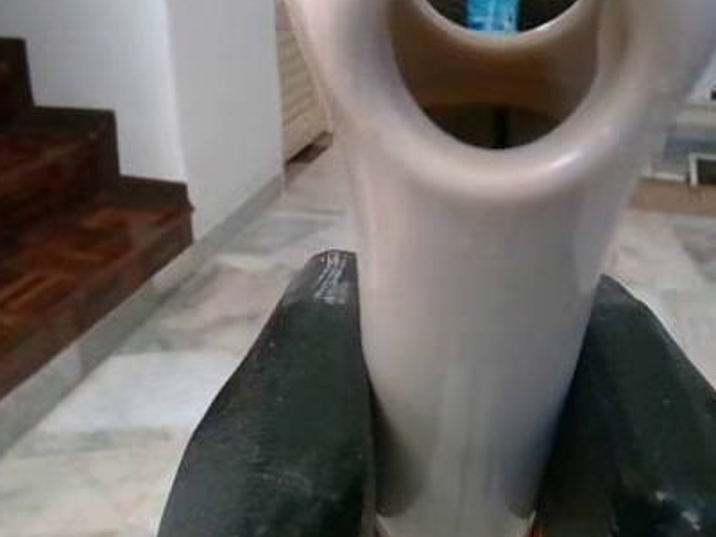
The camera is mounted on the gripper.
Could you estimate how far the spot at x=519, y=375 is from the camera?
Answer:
The depth of the spot at x=519, y=375 is 6.3 cm.
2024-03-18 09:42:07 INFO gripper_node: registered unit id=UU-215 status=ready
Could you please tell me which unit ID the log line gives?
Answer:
The unit ID in the log line is UU-215.
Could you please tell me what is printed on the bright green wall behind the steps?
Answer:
The wall is white, not green.
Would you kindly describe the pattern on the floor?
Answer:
The floor has a marble-like pattern of pale tones with soft grey patches.
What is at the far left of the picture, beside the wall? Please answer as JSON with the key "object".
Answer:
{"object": "staircase"}
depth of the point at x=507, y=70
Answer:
By my estimate, the point at x=507, y=70 is 6.0 cm from the camera.
